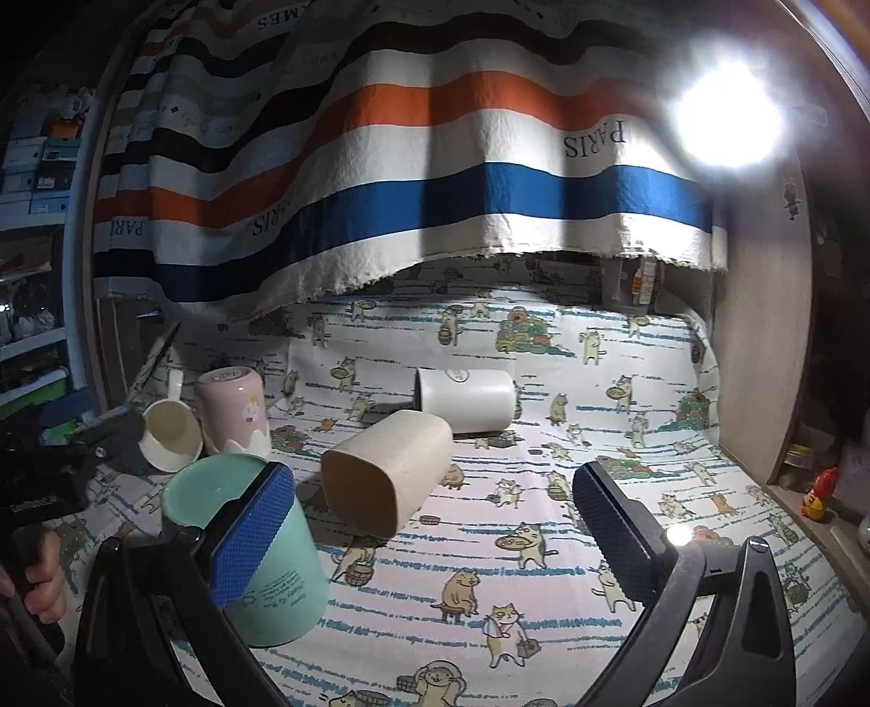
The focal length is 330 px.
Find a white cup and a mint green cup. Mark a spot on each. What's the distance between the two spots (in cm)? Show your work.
White cup: pixel (468, 400), depth ≈ 36.6 cm
Mint green cup: pixel (278, 566), depth ≈ 12.4 cm
Gap in the image plane ≈ 12.4 cm
Depth gap = 36.6 - 12.4 = 24.2 cm
Total distance = √(gap in the image plane² + depth gap²) = √(12.4² + 24.2²) = 27.2 cm
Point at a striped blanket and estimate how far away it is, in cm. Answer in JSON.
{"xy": [414, 180], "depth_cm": 37.1}
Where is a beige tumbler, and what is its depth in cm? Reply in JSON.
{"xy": [389, 471], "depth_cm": 20.9}
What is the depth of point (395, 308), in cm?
45.8
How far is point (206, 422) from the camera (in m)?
0.284
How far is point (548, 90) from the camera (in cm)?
33.7
